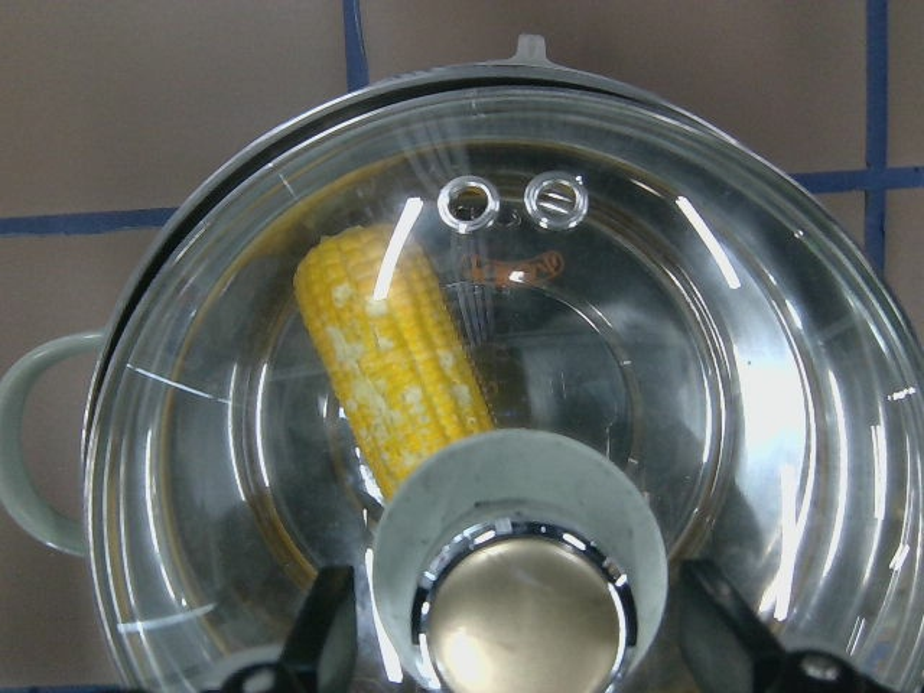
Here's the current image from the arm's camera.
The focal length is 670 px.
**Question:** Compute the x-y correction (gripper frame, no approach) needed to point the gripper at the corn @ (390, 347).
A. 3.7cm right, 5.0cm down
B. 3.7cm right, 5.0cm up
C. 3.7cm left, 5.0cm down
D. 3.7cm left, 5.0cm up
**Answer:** D

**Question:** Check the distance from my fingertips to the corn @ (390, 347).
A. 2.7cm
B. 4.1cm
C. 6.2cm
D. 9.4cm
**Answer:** D

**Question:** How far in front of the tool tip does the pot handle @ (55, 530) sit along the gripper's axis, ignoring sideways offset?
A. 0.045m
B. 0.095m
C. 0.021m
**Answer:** A

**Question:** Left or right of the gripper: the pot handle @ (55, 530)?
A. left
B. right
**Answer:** A

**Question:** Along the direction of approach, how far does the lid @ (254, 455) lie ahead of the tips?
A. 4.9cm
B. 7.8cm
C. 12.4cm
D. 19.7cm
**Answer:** B

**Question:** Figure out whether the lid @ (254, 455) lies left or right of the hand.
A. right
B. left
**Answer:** B

